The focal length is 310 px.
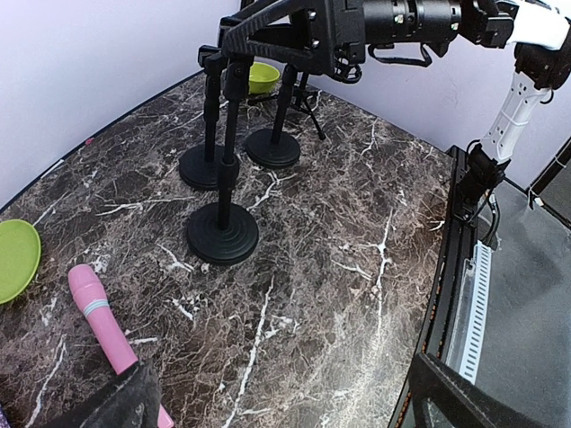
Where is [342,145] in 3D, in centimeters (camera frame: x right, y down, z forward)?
(12.6, -15.2, 66.7)

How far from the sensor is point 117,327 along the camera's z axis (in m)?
0.320

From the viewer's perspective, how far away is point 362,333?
1.336ft

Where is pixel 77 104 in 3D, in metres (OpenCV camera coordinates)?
(-0.413, -0.219, 0.493)

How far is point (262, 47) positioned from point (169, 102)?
1.757ft

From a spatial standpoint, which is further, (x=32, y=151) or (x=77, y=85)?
(x=77, y=85)

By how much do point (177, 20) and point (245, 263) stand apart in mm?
602

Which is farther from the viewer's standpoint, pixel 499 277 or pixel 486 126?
pixel 486 126

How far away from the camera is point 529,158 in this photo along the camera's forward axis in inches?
26.83

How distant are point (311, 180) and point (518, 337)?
1.671 ft

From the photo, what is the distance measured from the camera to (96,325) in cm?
30.7

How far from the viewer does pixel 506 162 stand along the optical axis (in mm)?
501

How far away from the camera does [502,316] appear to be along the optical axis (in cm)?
45.9

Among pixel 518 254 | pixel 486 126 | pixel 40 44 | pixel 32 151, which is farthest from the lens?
pixel 486 126

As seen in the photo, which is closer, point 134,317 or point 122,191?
point 134,317

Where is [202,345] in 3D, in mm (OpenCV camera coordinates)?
(-104, 166, 356)

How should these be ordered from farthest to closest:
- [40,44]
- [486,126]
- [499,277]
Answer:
[486,126] → [499,277] → [40,44]

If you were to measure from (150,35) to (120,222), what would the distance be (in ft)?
1.439

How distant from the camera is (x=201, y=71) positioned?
79.2 centimetres

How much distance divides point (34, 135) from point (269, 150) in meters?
0.461

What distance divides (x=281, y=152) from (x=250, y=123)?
0.122 metres

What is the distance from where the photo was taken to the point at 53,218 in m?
0.412

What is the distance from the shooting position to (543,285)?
0.529 m
